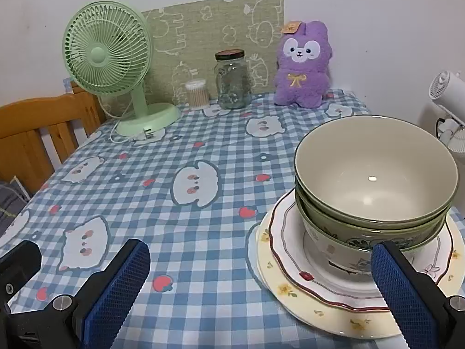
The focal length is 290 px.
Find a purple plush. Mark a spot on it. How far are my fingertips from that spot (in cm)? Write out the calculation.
Where the fingertips would meet: at (262, 242), depth ~ 12.9 cm
Purple plush: at (304, 53), depth ~ 62.8 cm
Ahead = object depth - fingertip depth = 62.8 - 12.9 = 49.9 cm
Right of the fingertips ~ 10.3 cm
Down from the fingertips ~ -29.4 cm
Distance = sqrt(ahead**2 + right**2 + down**2) = sqrt(49.9**2 + 10.3**2 + (-29.4)**2) = 58.8 cm
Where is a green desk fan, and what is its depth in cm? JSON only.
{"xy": [106, 43], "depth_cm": 46.8}
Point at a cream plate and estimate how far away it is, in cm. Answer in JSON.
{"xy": [304, 264], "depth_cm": 22.7}
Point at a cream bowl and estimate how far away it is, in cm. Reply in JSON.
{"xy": [376, 172], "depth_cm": 24.4}
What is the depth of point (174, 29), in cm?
67.2
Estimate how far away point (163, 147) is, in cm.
55.4
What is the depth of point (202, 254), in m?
0.305
